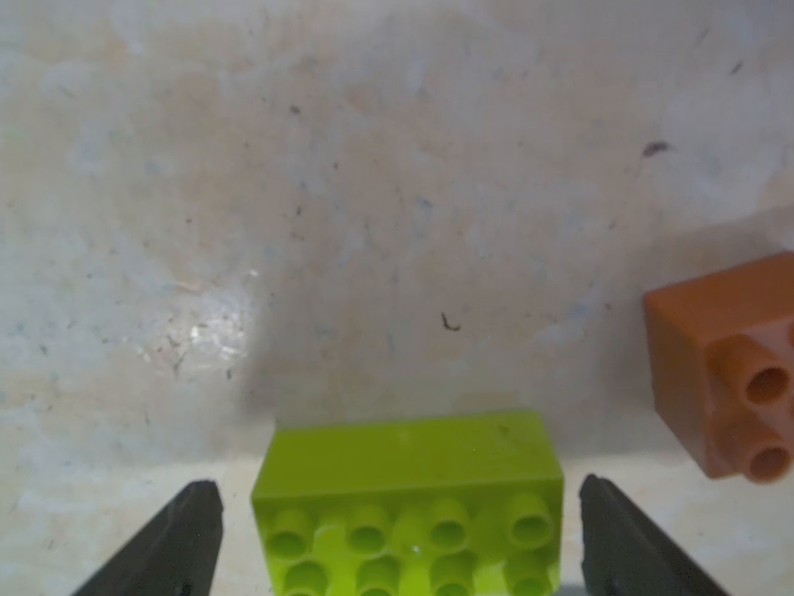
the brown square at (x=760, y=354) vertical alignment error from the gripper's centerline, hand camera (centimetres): up: 3.8
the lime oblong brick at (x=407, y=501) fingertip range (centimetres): 0.9
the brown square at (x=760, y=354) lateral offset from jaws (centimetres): right: 6.2
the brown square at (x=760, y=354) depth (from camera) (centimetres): 7.5
